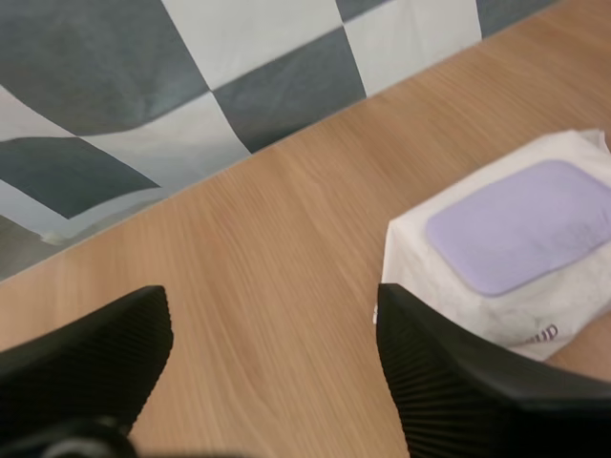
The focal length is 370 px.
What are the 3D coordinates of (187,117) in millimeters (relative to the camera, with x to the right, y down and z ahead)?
(-131, -115, 388)

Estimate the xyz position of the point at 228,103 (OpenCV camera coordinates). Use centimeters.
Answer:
(-8.9, -13.2, 39.3)

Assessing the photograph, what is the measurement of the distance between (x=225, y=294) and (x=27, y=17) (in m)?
0.274

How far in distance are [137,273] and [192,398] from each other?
0.145 metres

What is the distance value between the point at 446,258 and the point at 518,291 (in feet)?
0.144

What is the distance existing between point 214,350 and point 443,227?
208 millimetres

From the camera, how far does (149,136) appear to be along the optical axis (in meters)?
0.389

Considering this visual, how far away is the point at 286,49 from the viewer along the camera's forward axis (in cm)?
38.4

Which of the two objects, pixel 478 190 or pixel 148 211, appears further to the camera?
pixel 148 211

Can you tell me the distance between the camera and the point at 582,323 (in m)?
0.209

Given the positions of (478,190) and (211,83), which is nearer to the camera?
(478,190)

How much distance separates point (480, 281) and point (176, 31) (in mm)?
334

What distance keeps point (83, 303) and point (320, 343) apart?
0.249 metres

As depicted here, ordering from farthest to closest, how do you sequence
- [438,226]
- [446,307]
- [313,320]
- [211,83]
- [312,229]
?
[211,83], [312,229], [313,320], [438,226], [446,307]

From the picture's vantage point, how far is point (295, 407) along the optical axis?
0.270 metres

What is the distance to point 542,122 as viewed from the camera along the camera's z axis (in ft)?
1.156

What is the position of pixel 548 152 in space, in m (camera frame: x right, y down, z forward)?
(0.158, -0.050, 0.246)

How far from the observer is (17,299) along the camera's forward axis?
394mm

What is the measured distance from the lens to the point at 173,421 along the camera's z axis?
28.5cm

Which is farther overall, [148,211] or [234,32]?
[148,211]

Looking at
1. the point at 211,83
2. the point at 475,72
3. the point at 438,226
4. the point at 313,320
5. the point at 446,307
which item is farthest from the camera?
the point at 475,72

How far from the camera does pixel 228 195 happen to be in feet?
1.318

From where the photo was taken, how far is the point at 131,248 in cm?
39.4
